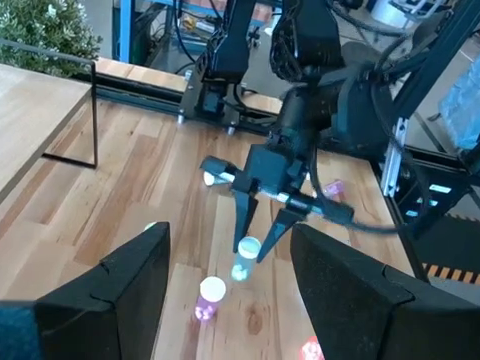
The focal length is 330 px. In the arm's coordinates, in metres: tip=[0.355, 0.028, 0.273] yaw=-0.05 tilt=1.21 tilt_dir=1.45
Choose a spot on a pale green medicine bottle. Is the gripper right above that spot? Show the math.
Pale green medicine bottle: at (246, 257)
Going straight down, the gripper lands: below the image
Error right in the image ≈ 0.081 m
Error up in the image ≈ 0.169 m
Image right, in the arm's axes = (cos(yaw), sin(yaw)) = (cos(-0.05), sin(-0.05)) = (0.999, -0.050)
Image up, in the arm's axes = (-sin(yaw), cos(yaw)) = (0.050, 0.999)
Move = error right * image right + error up * image up = 0.081 * (0.999, -0.050) + 0.169 * (0.050, 0.999) = (0.089, 0.165) m
New position = tip + move = (0.355, 0.028) + (0.089, 0.165) = (0.444, 0.193) m
Length of the move = sqrt(0.089^2 + 0.165^2) = 0.187 m
Lined up (within 0.02 m)? 0.187 >= 0.02, so no
